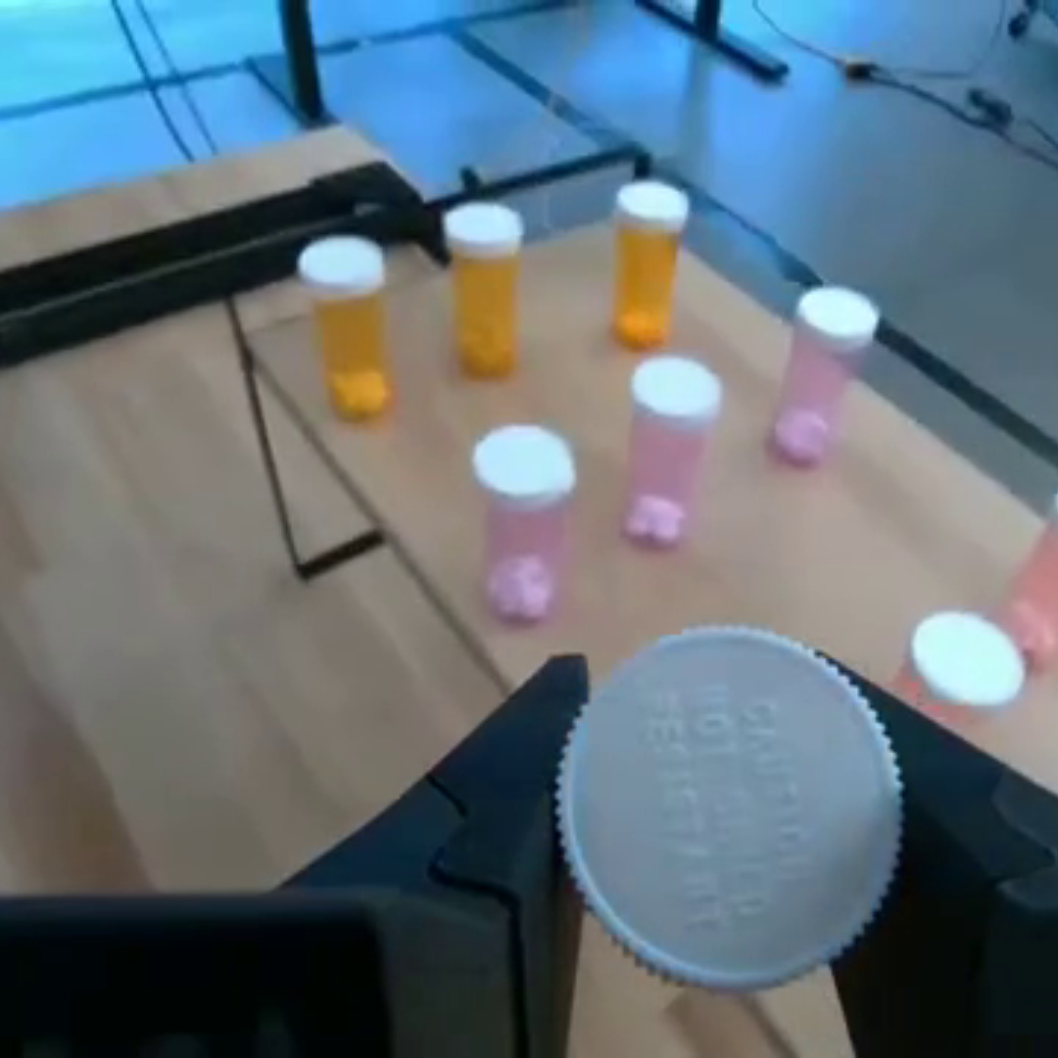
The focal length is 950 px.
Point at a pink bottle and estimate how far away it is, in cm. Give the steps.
Position in the image: (677, 386)
Endpoints: (628, 449), (702, 453)
Size in the image = sqrt((702 - 628)^2 + (453 - 449)^2) = 74 px
Actual size: about 2.2 cm
Depth = focal length * actual size / size in the image = 950 * 2.2 / 74 = 28.2 cm
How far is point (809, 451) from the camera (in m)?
0.34
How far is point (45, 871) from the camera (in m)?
0.37
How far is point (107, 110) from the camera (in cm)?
244.4
